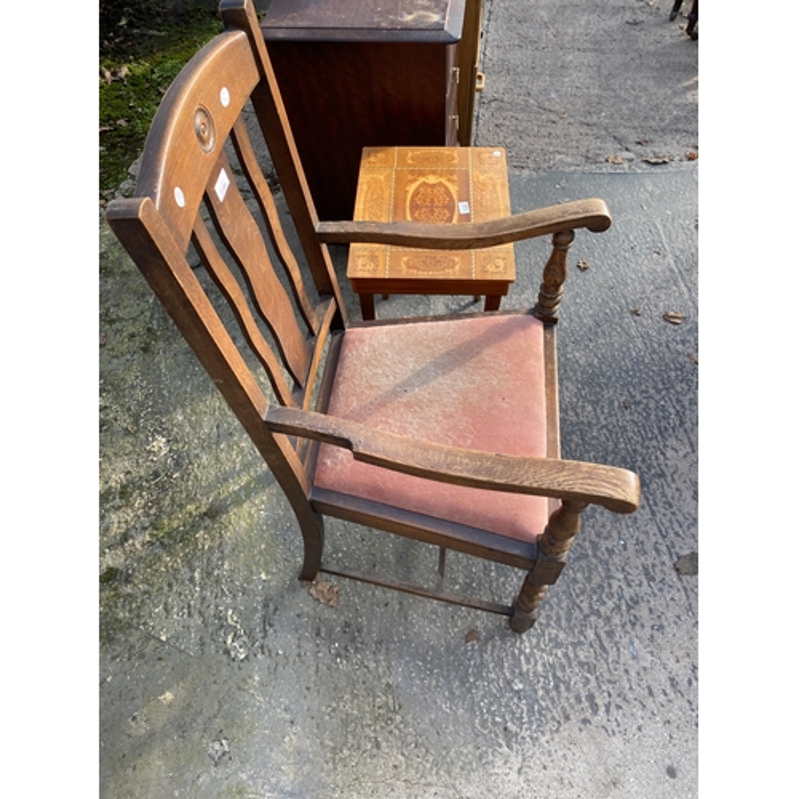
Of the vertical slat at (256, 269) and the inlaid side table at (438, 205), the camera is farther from the inlaid side table.
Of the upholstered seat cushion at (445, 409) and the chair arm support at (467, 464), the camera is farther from the upholstered seat cushion.
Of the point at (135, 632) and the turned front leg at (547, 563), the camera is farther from the point at (135, 632).
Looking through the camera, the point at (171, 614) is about 1.6 m away.
